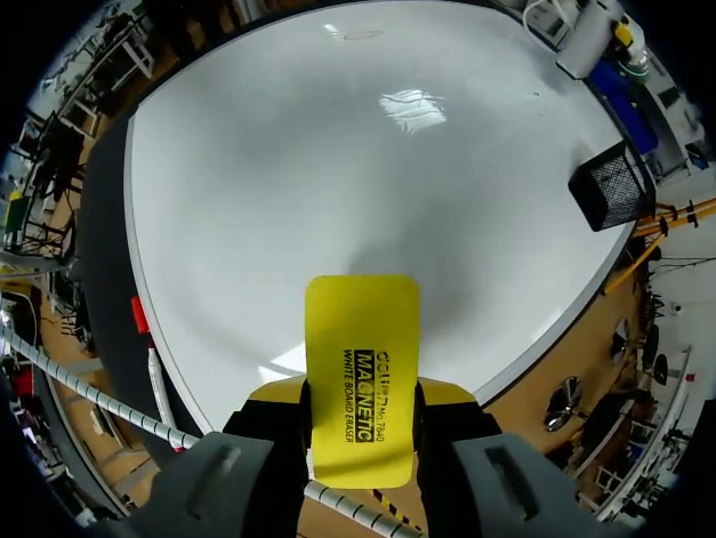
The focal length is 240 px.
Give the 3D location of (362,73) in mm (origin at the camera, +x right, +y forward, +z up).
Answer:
(4, 201, 215)

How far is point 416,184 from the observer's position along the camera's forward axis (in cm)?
18.5

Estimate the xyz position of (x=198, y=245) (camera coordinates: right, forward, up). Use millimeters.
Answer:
(-141, 178, 22)

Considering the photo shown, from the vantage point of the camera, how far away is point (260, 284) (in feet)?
0.574

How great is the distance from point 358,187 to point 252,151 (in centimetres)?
10.7

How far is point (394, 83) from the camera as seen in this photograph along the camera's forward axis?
7.83 inches

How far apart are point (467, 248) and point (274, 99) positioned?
0.239 meters

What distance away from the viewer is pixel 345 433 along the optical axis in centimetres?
9.2

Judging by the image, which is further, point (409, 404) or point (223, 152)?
point (223, 152)

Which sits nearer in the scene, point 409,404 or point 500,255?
point 409,404

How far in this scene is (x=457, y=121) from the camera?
0.636 feet

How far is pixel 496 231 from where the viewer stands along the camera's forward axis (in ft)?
0.595

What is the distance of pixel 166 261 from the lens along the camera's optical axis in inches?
6.95

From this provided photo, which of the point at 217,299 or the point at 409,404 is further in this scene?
the point at 217,299

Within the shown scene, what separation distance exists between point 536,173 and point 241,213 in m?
0.292

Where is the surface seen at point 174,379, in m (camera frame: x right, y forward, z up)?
(-0.178, 0.163, -0.105)

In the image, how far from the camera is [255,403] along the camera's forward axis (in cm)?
7.8

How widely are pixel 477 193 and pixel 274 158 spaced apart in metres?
0.180

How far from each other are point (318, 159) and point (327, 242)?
7.4 cm

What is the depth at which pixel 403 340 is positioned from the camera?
3.99 inches

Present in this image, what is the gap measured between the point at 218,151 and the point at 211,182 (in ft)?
0.117
